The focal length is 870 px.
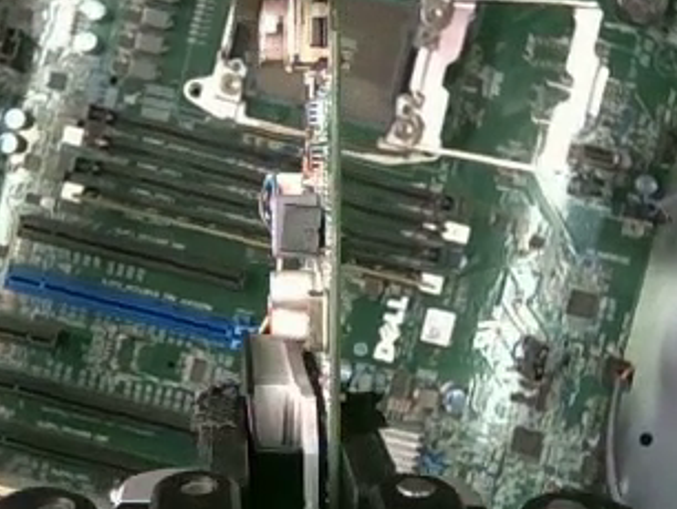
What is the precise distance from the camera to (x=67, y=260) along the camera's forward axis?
331 millimetres

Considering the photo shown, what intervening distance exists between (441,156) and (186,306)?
115 millimetres

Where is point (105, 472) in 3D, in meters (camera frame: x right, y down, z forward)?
(-0.091, 0.085, 0.340)

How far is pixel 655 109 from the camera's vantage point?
353 mm

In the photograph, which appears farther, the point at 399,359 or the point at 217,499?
the point at 399,359

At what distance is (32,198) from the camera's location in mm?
328

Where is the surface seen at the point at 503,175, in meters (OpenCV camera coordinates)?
(0.064, -0.031, 0.348)

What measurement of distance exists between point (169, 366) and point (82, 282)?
4.7cm

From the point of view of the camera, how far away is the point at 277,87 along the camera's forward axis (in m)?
0.33

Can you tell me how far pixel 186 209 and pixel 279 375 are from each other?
0.20m

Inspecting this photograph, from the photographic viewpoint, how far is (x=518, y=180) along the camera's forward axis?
349mm

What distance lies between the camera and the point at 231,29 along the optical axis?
12.82 inches

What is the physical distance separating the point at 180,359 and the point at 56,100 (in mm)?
112

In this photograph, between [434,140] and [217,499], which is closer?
[217,499]

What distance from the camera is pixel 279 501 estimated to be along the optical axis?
13.5 cm

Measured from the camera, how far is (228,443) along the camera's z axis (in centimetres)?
13.3

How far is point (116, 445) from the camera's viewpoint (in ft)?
1.11

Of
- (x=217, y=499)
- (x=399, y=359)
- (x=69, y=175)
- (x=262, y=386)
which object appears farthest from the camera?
(x=399, y=359)

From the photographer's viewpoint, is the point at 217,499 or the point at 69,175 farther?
the point at 69,175

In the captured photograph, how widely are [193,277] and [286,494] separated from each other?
0.21 meters

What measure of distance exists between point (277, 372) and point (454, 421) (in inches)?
8.57

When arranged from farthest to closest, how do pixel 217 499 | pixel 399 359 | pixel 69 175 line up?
pixel 399 359, pixel 69 175, pixel 217 499

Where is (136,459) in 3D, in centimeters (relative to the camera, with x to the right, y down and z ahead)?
(-7.9, 7.9, 33.8)
